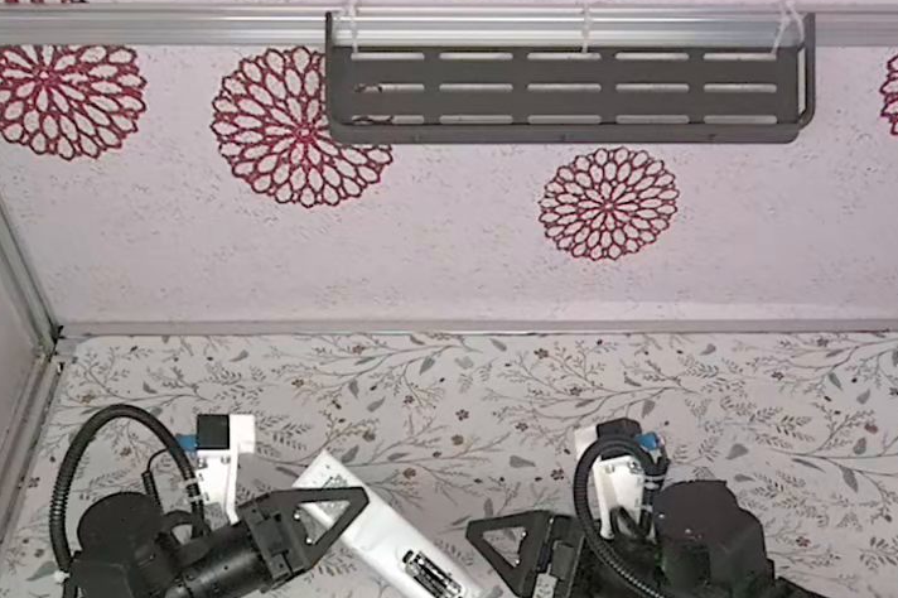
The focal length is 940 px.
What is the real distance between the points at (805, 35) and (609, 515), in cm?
55.7
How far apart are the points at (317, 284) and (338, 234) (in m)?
0.09
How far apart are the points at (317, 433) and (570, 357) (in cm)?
33.8
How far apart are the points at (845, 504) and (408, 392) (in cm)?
52.8
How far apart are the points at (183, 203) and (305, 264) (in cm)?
16.5
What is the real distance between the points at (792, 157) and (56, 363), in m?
0.96
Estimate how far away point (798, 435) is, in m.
1.13
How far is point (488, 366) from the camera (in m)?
1.20
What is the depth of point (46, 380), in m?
1.22
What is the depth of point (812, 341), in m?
1.23
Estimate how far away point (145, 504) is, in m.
0.65
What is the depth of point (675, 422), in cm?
114.1
